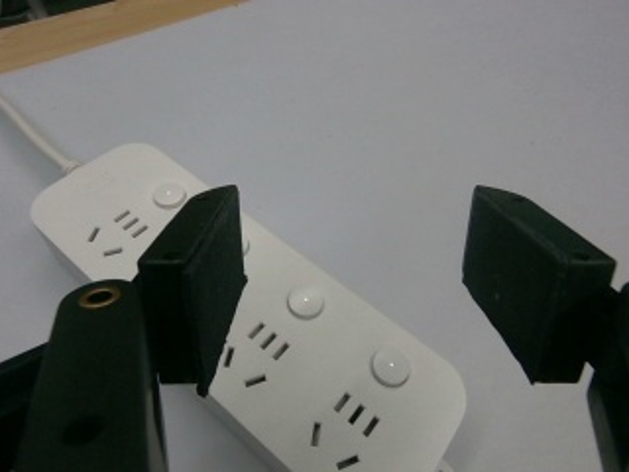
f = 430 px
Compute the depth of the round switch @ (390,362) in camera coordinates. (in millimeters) 159mm
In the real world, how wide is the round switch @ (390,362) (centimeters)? 1.4cm
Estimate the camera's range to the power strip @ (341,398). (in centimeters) 15.2cm
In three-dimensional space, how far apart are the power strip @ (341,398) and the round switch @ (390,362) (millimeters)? 22mm
